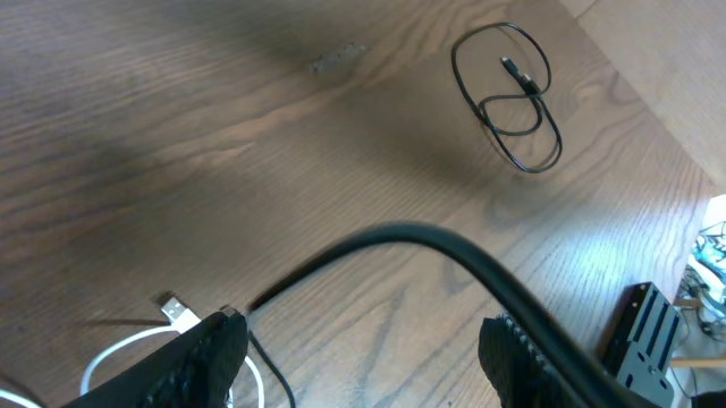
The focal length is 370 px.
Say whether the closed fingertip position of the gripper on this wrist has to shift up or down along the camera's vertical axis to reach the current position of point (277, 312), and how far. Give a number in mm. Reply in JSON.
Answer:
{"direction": "down", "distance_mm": 48}

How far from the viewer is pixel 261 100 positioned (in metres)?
0.341

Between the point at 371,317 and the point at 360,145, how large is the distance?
0.542 ft

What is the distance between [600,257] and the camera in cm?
45.6

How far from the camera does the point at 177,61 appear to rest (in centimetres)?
32.1

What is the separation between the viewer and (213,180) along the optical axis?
297mm

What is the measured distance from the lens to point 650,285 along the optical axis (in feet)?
1.467

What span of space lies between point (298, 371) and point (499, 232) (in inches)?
9.96

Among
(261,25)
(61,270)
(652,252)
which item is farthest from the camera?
(652,252)

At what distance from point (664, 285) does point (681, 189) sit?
0.210 metres

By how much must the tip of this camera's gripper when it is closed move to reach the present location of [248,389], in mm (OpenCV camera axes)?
(-80, 95, 160)

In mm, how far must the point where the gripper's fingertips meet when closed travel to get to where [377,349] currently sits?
224

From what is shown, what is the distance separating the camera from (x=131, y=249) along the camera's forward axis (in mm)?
256

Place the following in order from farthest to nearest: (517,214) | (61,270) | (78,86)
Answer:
(517,214), (78,86), (61,270)

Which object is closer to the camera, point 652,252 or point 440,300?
point 440,300

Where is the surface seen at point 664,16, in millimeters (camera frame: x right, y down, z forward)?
(478, -302, 585)

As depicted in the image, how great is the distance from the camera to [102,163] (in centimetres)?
26.8

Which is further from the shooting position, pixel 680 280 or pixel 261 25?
pixel 680 280

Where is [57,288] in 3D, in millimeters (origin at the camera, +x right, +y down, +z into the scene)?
(-196, 53, 232)

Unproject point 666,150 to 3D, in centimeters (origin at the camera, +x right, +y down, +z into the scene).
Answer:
(52.0, -9.5, 63.0)

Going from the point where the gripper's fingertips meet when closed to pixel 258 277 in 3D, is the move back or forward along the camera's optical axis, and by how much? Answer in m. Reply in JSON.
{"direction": "forward", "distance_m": 0.189}

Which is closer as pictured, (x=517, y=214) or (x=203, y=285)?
(x=203, y=285)

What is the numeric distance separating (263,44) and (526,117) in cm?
34.9

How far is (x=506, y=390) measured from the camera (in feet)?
0.292

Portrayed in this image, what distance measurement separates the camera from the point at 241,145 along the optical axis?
318mm

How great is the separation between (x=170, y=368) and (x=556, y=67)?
0.663m

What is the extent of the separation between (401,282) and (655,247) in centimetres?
41.6
